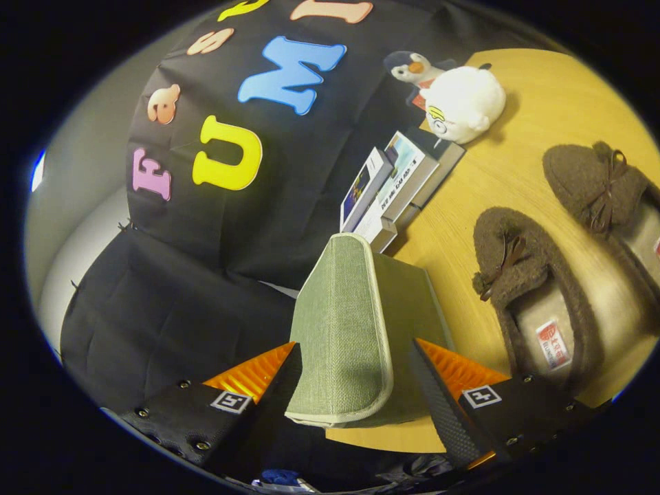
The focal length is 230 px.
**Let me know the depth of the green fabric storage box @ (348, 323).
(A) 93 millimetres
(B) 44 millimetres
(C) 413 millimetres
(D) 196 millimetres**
D

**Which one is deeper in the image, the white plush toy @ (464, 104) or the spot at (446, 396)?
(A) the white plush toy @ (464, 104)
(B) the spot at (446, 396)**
A

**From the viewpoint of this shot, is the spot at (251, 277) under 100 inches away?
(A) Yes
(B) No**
A

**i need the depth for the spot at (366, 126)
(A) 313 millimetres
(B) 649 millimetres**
B

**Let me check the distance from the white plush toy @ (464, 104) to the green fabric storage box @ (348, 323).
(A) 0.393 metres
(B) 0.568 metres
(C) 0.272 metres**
A

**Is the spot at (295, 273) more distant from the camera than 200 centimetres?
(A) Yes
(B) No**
B

